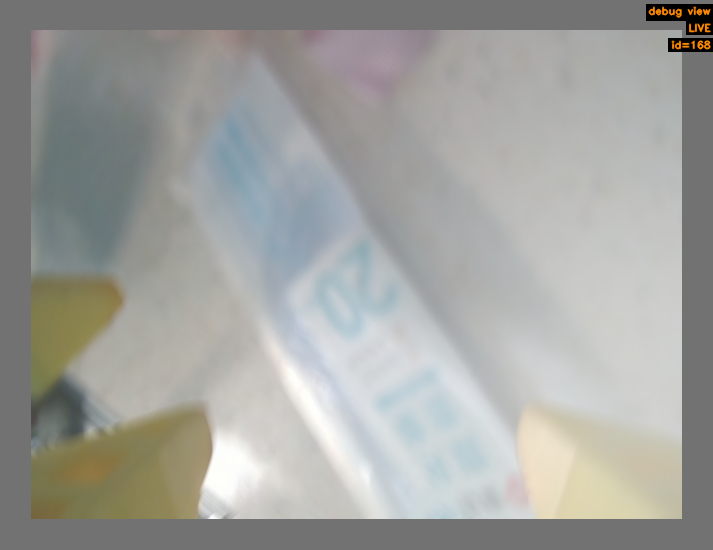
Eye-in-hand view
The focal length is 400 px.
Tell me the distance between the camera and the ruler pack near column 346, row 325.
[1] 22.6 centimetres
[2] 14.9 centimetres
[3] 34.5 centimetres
2
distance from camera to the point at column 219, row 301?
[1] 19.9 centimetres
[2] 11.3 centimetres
1
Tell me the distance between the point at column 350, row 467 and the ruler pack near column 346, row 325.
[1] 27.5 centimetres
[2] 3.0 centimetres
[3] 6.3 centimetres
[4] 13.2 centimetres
3
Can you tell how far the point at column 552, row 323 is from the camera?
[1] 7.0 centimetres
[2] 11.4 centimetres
2
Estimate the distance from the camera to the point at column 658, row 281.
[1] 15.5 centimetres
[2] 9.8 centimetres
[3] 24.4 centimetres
2
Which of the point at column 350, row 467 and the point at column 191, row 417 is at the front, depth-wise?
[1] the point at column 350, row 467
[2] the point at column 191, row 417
2
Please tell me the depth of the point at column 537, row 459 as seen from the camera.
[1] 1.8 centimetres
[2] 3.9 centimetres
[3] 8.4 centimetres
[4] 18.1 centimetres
3
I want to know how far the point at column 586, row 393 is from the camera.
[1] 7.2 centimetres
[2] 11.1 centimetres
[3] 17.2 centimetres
2
